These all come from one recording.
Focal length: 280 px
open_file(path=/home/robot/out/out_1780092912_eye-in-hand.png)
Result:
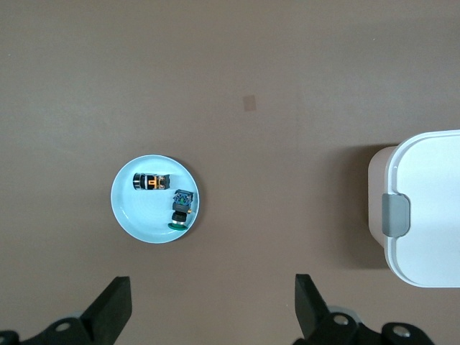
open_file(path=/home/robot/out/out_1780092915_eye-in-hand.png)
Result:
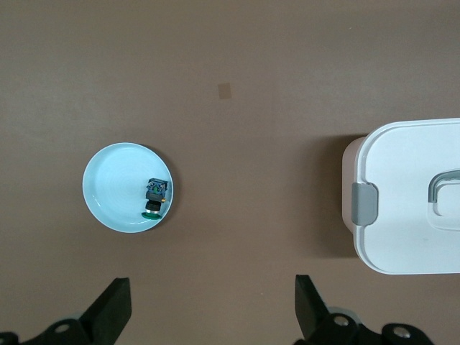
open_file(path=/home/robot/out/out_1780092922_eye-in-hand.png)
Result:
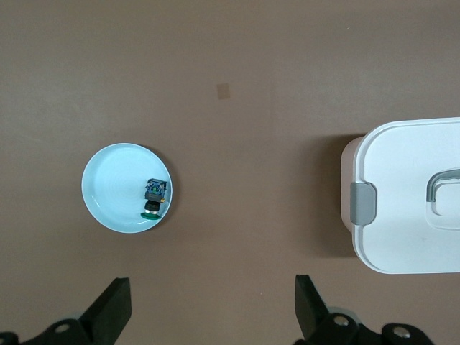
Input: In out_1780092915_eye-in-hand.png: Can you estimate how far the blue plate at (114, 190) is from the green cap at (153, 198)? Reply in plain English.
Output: The vector from the green cap at (153, 198) to the blue plate at (114, 190) has a length of 0.093 m.
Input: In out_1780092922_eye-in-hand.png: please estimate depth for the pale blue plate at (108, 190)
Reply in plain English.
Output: The estimated depth of the pale blue plate at (108, 190) from the camera is 0.574 m.
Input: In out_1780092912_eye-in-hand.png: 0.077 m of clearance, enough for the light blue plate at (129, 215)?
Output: Nope
